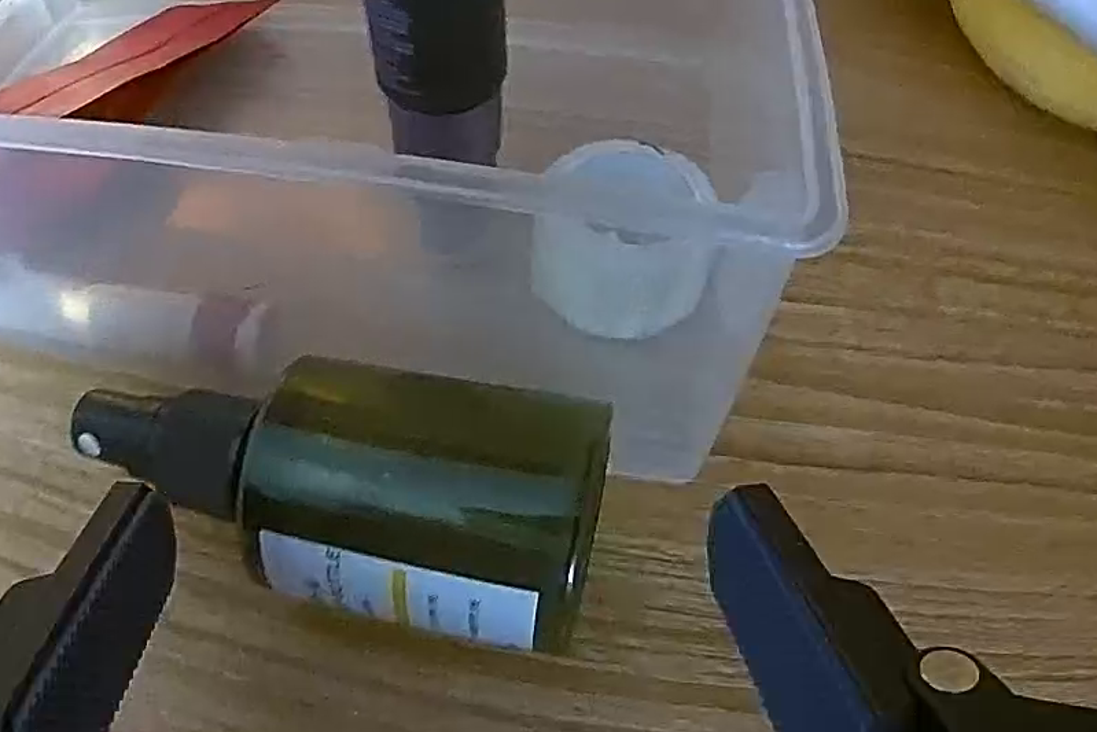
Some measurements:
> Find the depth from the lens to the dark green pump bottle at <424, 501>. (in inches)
about 4.6 inches
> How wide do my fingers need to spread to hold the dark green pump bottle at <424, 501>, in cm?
about 3.8 centimeters
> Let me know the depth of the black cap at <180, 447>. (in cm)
about 13.5 centimeters
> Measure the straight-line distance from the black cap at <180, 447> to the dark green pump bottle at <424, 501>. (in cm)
about 4.5 centimeters
